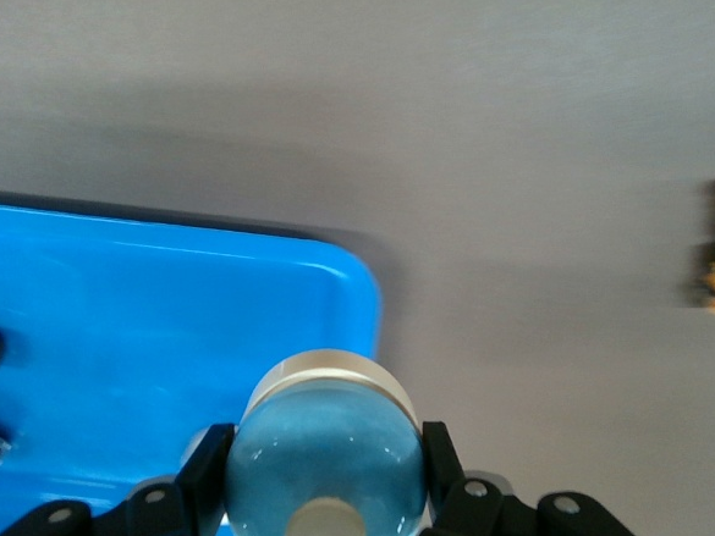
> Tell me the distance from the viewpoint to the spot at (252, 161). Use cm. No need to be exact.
26 cm
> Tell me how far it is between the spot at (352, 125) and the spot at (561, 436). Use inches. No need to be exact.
10 in
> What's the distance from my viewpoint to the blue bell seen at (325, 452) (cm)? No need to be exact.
12 cm
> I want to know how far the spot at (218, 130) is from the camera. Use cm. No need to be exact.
25 cm
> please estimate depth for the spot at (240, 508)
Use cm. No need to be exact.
13 cm
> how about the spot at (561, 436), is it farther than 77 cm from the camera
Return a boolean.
False
